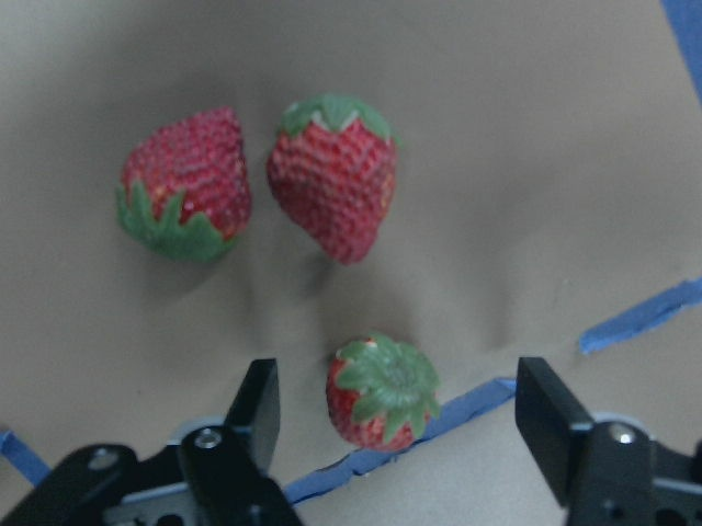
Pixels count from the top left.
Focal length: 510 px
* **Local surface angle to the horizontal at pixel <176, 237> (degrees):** 22
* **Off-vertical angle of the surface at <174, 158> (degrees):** 44
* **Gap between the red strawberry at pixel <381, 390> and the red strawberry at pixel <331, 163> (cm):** 2.7
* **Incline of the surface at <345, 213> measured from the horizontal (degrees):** 8
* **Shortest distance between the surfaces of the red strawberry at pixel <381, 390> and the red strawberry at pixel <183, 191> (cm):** 4.1
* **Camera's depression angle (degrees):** 72
